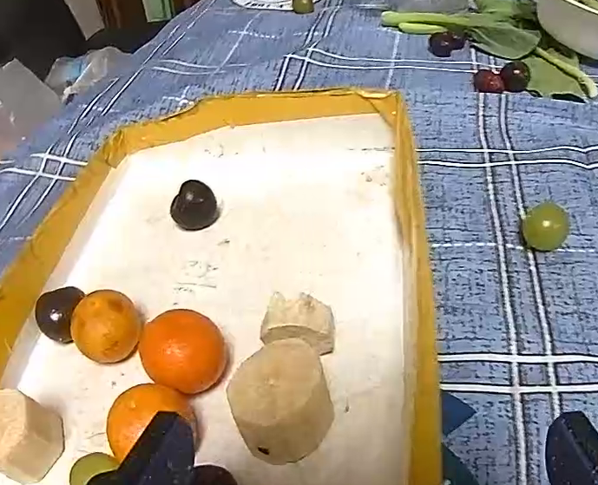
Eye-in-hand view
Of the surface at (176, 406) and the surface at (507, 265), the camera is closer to the surface at (176, 406).
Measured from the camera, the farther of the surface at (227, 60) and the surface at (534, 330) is the surface at (227, 60).
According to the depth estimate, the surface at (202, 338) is 20.4 cm from the camera.
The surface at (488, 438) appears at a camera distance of 18.0 cm.
